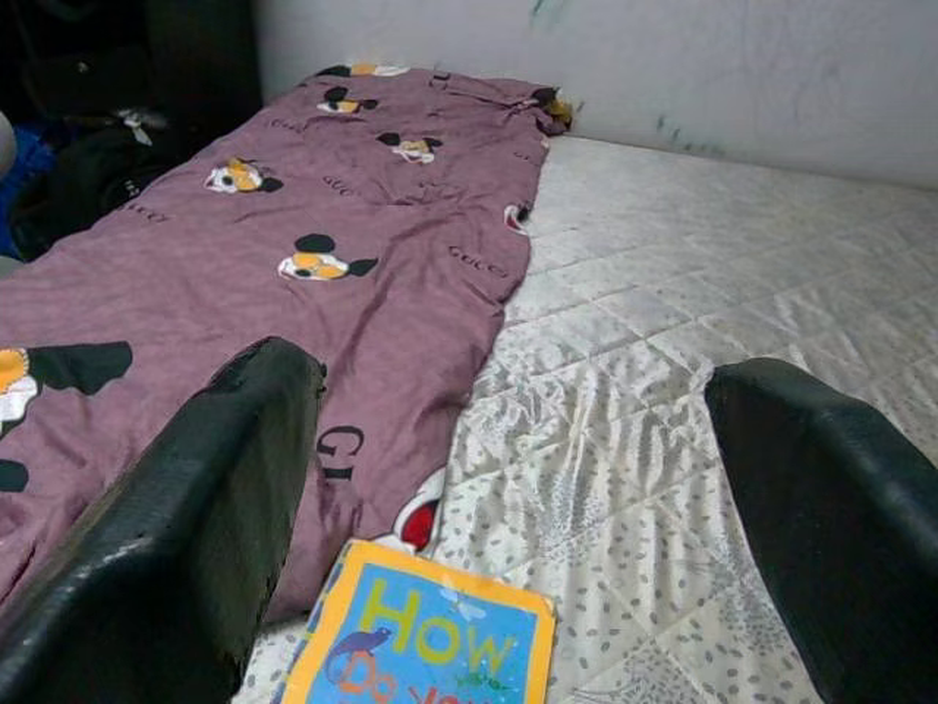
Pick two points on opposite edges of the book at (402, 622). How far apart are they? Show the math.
True size ≈ 17.1 cm
Opposite edges: (309, 622), (554, 622)
Size in the image = 554 − 309 = 245 px
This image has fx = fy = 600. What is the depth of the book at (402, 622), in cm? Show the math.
Distance = focal length × true size / size in the image = 600 × 17.1 / 245 = 41.9 cm
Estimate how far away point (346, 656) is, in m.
0.392
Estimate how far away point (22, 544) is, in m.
0.413
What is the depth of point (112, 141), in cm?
116.2
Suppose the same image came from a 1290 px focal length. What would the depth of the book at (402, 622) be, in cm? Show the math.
Distance = focal length × true size / size in the image = 1290 × 17.1 / 245 = 90.0 cm
